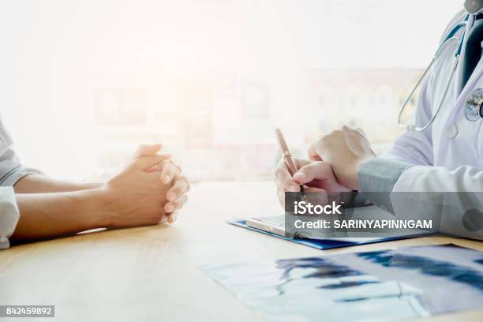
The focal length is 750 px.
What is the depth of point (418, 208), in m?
1.040
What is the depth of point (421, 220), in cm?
104.6
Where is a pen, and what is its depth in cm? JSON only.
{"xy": [289, 159], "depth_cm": 119.6}
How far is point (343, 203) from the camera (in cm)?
117.4
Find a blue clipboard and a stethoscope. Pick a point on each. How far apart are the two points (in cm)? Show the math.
Blue clipboard: pixel (318, 241), depth ~ 97.3 cm
Stethoscope: pixel (449, 81), depth ~ 115.0 cm
Offset in the image plane ~ 31.5 cm
Depth offset = 115.0 - 97.3 = 17.7 cm
Total distance = sqrt(offset in the image plane**2 + depth offset**2) = sqrt(31.5**2 + 17.7**2) = 36.1 cm
